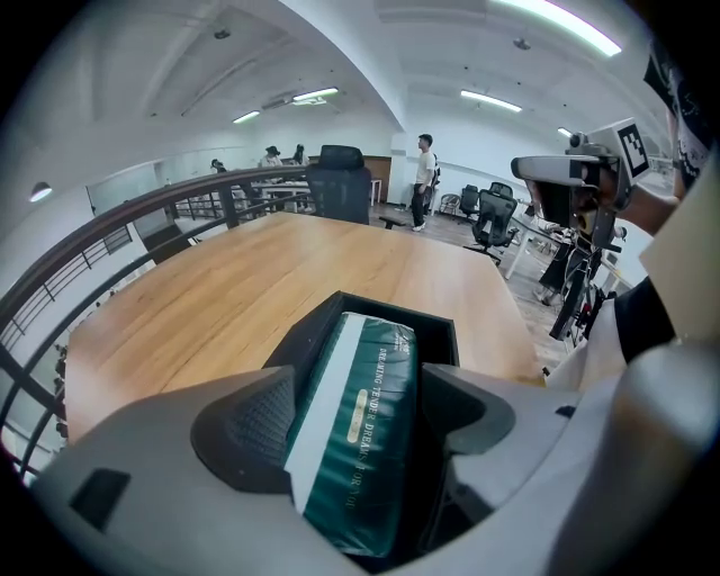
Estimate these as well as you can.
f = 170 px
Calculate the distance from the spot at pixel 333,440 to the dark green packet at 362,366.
0.050 m.
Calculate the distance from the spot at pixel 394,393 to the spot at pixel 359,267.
0.329 m.
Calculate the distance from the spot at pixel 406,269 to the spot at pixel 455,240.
3.211 m.
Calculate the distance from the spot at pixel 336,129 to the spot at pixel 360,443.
6.116 m.
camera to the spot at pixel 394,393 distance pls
0.095 m.
